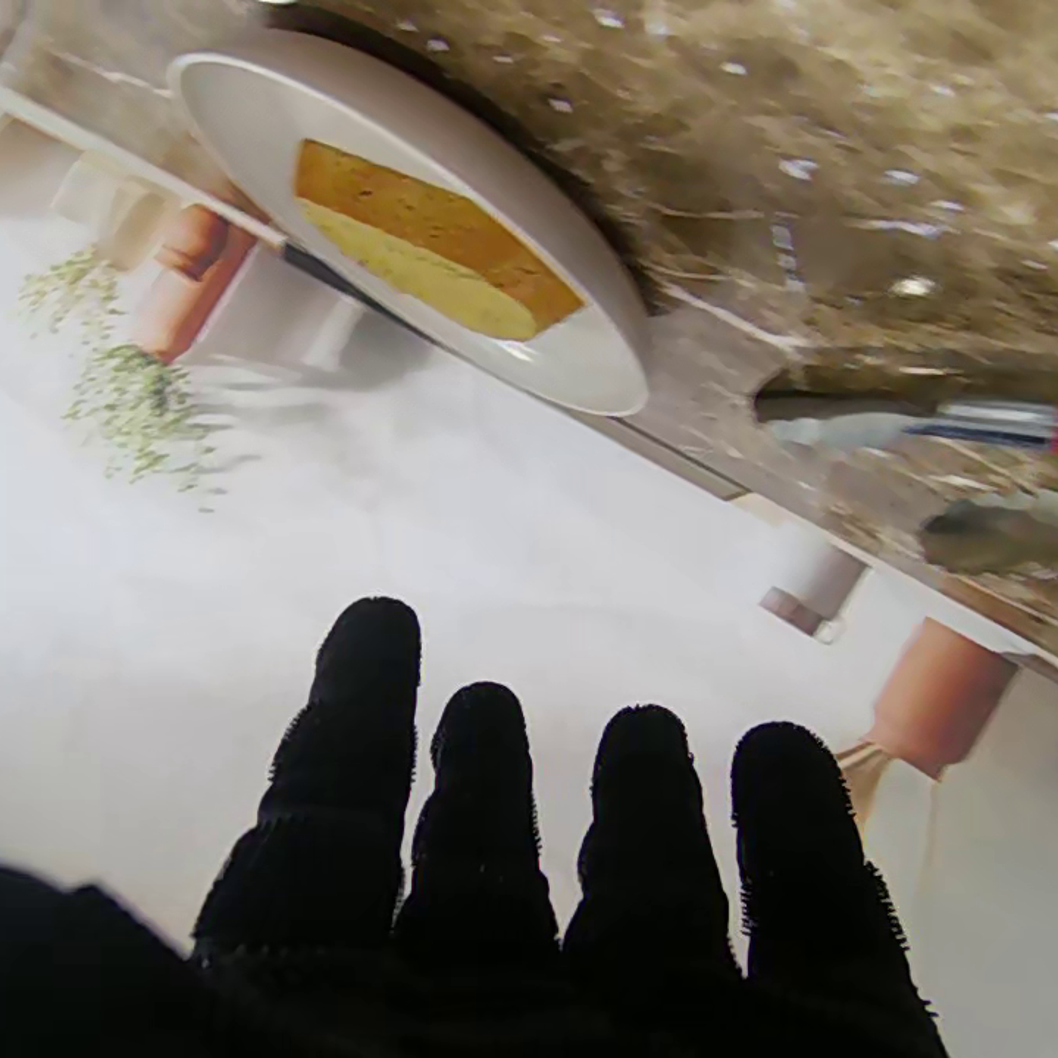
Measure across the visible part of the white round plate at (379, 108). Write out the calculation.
Actual span ≈ 19.7 cm
Edge pixels: (206, 50), (639, 363)
Span in pixels = √((639 − 206)² + (363 − 50)²) = 534 px
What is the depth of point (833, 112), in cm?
19.1
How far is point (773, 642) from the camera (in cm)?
62.2
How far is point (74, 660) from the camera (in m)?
0.787
